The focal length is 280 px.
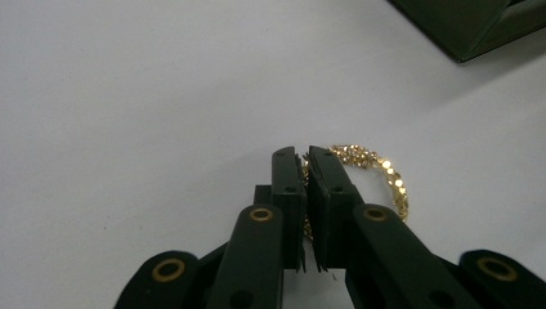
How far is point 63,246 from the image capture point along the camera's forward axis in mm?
105

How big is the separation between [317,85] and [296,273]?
0.302 ft

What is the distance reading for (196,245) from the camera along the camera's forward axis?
10.6cm

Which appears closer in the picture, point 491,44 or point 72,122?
point 72,122

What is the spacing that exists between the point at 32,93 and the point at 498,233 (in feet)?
0.727

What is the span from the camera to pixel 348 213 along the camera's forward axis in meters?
0.076

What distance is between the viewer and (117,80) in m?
0.144

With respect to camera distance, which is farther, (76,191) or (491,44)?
(491,44)

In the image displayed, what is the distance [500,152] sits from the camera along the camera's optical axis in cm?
13.0

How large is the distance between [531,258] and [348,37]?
134 millimetres

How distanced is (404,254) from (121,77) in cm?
15.0

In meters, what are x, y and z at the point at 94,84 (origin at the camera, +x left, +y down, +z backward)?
(0.091, -0.036, -0.142)

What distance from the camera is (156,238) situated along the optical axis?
0.107 metres

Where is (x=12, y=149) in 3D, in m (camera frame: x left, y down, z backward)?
(0.116, -0.002, -0.123)

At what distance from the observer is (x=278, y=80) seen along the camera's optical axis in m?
0.146

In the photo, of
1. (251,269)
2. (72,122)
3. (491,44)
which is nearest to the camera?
(251,269)

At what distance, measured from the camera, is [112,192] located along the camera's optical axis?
0.115 m

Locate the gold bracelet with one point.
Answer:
(379, 174)
